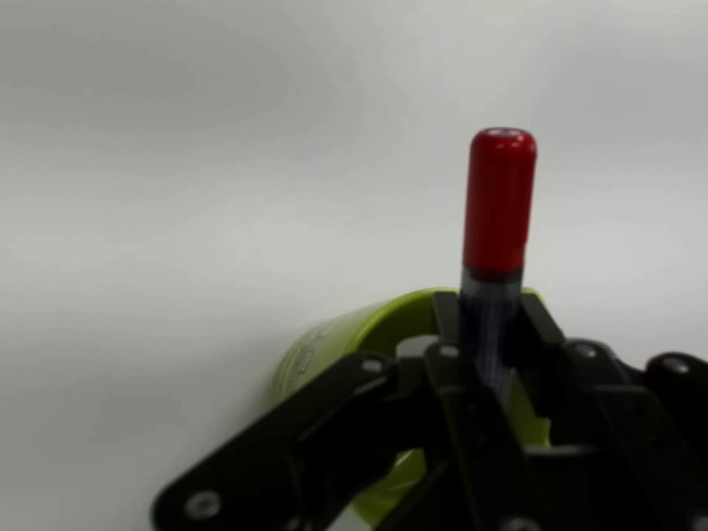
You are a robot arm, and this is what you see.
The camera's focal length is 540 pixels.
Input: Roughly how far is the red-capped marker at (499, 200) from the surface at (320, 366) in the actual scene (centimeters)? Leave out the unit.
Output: 9.1
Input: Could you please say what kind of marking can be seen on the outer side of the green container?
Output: There is some faint, dark marking that looks like lettering on its outer side.
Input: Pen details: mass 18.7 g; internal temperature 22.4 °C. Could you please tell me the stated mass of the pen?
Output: The stated mass of the pen is 18.7 g.
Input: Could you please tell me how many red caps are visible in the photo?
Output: There is one red cap visible.
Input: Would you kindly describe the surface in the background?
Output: A plain, whitish-grey surface
